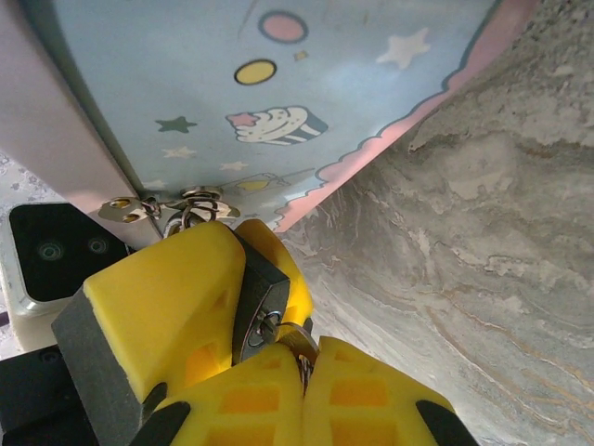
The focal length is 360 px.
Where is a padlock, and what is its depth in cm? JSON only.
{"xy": [262, 291], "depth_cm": 8.9}
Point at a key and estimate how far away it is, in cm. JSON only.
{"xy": [295, 341], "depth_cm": 8.6}
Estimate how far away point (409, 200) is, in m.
0.127
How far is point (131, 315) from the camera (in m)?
0.083
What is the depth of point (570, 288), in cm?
8.1
